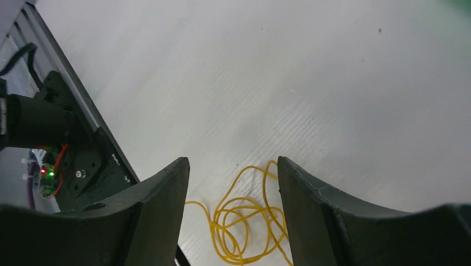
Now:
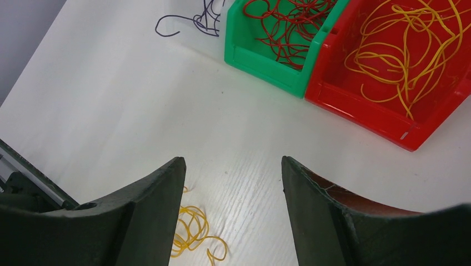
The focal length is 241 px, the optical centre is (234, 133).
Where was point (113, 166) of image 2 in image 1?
[163, 103]
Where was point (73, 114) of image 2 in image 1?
[125, 10]
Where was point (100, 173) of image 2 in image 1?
[144, 107]
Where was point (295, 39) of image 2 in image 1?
out of view
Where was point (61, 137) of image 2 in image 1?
[107, 40]
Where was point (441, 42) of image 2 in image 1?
out of view
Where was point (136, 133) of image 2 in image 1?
[204, 62]
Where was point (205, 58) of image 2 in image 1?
out of view
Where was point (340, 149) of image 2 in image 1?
out of view
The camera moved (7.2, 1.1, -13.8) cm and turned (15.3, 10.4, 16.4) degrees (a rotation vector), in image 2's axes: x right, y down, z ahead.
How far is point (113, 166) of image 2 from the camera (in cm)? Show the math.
Same point in image 1: (163, 103)
Lens distortion: small
With the camera's turn undone = (163, 103) rotated by (-15.3, -10.4, -16.4) degrees = (114, 197)
Shift in y = 197 - 166 = 31 px
Pixels from centre = 197 - 133 = 64 px
Depth = (focal length * move down - pixels from centre * move ahead) / shift = (241 * 1.1 - 64 * (-13.8)) / 31 = (265.1 - (-883.2)) / 31 = 1148.3 / 31 = 37.0 cm
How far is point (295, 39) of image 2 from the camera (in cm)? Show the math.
Same point in image 1: out of view, so can't triangulate
Estimated depth ≈ 32.7 cm
